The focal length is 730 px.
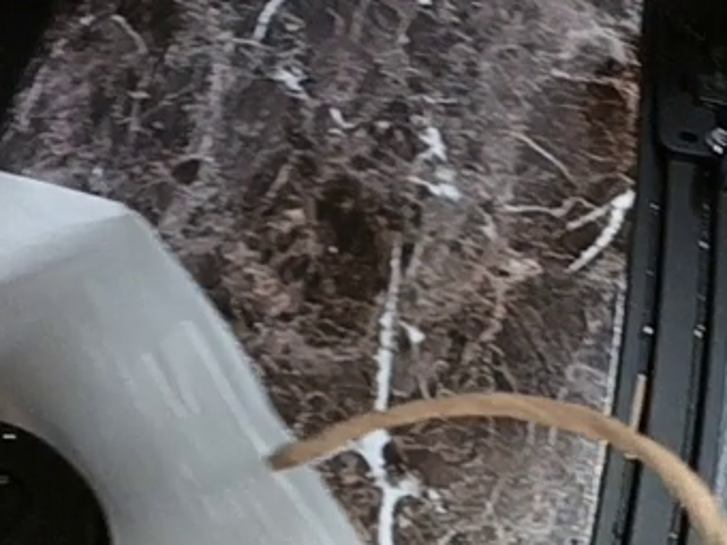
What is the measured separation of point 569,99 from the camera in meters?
0.387

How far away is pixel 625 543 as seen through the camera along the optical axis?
1.060 ft

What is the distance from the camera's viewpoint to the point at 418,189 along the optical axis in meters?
0.381

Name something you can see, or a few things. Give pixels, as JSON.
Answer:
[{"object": "twine handle", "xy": [552, 417]}]

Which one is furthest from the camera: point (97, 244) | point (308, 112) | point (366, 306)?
point (308, 112)

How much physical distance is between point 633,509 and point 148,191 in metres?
0.305

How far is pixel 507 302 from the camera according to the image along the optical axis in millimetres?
360

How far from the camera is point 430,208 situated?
37.7 cm

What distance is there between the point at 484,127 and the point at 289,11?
0.138 meters

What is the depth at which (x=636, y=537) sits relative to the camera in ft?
1.057

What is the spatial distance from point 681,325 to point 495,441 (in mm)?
111

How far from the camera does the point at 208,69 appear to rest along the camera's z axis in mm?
413

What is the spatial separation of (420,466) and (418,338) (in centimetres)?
6.3

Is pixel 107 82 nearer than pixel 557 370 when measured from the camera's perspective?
No

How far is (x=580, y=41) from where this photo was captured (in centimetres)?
39.7

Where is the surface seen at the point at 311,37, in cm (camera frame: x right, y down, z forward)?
(-3.1, -13.7, 41.3)

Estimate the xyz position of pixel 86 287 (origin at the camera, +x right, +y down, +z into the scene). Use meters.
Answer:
(-0.068, 0.004, 0.172)

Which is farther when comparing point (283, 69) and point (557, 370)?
point (283, 69)
